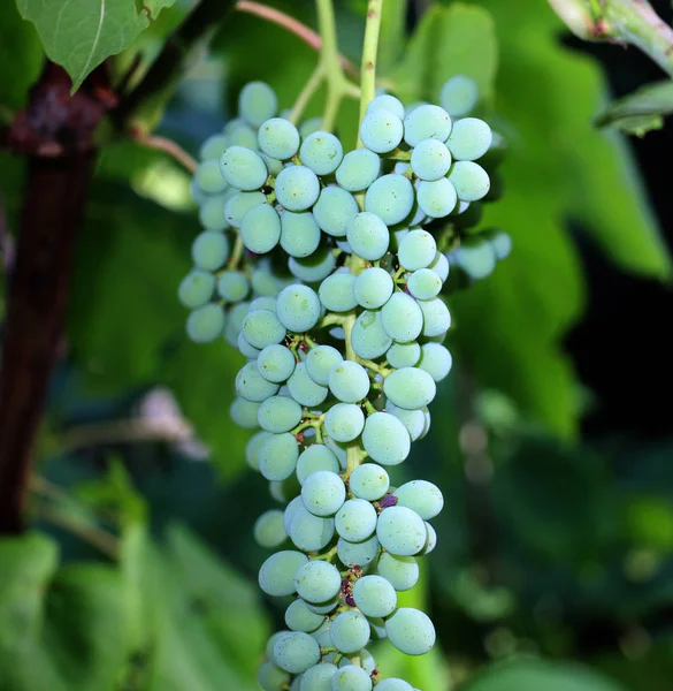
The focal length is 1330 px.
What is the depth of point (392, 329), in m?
0.363
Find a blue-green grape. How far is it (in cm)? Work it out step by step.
Location: (385, 439)
Edge pixels: (372, 414), (399, 462)
Size in pixels = √((399 − 372)² + (462 − 414)²) = 55 px
Actual size ≈ 1.5 cm
Depth = focal length × actual size / size in pixels = 1330 × 1.5 / 55 = 36.3 cm
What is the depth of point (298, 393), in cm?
37.9
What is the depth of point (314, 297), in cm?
37.4
